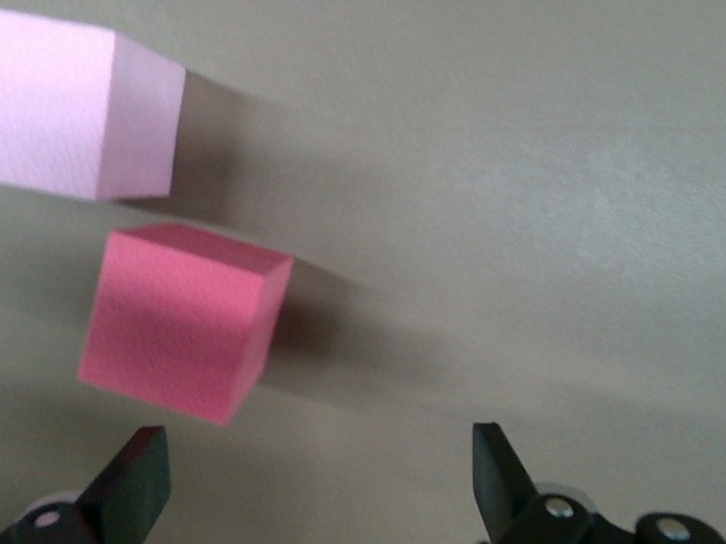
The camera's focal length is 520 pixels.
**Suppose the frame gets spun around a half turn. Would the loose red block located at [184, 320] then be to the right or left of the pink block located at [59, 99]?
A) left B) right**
A

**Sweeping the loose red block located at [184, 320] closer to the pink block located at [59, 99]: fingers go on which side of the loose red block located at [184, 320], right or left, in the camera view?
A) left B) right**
B

